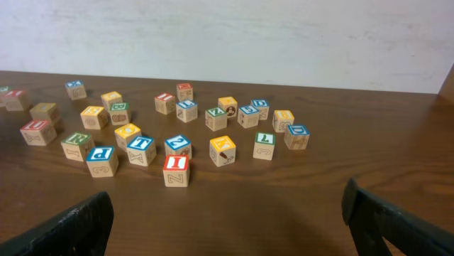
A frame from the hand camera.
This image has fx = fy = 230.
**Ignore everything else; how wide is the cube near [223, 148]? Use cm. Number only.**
4.0

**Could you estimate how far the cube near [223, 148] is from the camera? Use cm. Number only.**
32.9

